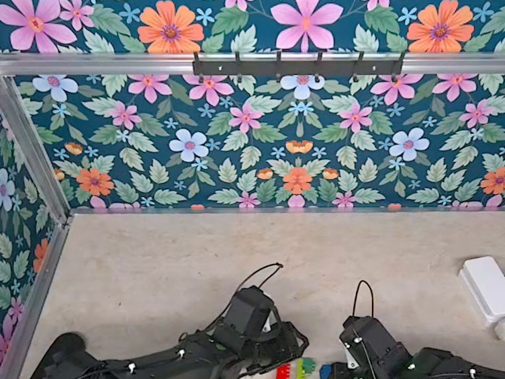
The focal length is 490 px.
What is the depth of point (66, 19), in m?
0.892
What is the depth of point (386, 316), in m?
1.041
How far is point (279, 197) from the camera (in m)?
1.234
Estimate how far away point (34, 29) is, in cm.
90.6
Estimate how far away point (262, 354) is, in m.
0.791
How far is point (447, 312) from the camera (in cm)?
104.0
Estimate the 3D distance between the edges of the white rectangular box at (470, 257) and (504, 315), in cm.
13.9
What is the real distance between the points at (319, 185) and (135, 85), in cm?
47.8
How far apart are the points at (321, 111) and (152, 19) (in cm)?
37.9
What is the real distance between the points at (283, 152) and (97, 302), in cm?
53.4
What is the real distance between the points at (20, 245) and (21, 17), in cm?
47.0
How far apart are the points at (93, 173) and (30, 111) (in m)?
0.191
